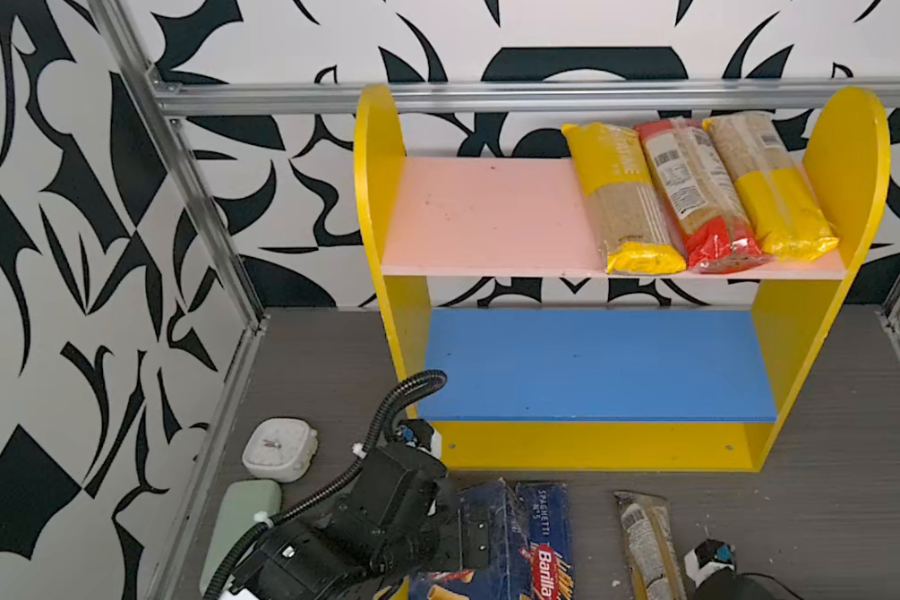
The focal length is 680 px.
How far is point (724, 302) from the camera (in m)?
1.250
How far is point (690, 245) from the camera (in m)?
0.703
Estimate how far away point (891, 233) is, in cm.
113.5
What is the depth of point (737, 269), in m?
0.696
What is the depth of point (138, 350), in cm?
94.4
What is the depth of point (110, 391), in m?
0.882
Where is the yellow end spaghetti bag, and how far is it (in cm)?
(788, 214), 71.9 cm
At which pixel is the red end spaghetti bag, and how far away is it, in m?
(702, 197), 0.729 m
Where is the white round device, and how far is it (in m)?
(277, 449), 1.001 m
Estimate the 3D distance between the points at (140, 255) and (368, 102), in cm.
50.8
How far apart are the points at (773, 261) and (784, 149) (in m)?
0.205
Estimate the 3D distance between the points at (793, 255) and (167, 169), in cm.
90.2
